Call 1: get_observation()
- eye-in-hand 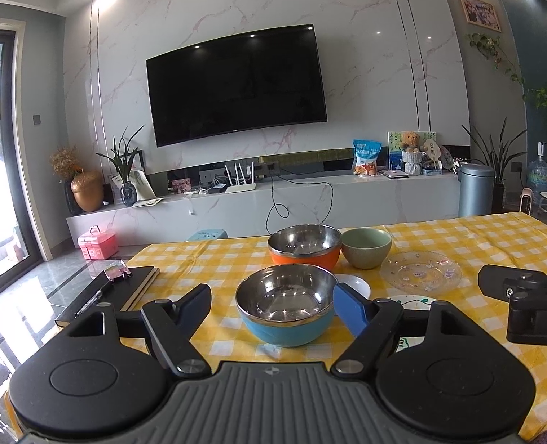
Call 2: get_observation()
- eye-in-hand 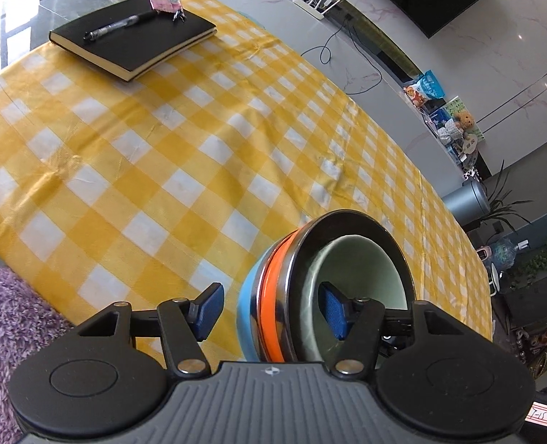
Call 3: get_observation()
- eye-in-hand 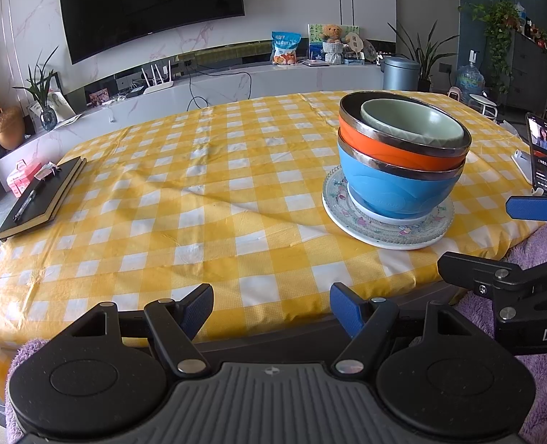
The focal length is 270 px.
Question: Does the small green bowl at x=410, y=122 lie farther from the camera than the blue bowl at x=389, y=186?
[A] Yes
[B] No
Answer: A

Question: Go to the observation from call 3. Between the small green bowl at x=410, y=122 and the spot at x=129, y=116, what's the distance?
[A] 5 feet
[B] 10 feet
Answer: A

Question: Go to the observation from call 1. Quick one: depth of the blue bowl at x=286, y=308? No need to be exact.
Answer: 1 foot.

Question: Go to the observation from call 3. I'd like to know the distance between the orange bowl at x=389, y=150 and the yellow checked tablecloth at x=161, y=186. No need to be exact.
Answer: 1 foot.

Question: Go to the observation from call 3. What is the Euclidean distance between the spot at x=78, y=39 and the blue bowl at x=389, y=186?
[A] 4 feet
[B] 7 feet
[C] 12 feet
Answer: B

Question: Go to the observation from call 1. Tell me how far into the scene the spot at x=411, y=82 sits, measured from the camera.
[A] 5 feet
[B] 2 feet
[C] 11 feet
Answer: A

